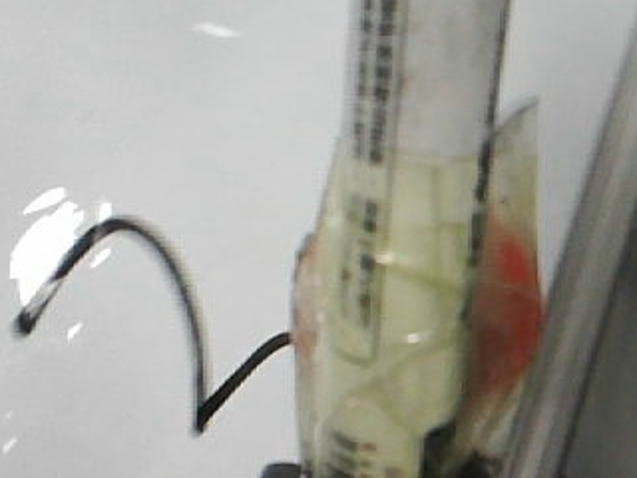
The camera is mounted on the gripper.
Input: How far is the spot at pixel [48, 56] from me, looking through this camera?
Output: About 224 mm.
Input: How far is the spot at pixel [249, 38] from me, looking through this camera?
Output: About 249 mm.
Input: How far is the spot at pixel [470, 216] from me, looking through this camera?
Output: About 91 mm.
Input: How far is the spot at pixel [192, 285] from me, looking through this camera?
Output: About 231 mm.
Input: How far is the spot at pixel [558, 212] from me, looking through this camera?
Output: About 290 mm.
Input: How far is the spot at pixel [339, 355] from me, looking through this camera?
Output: About 96 mm.
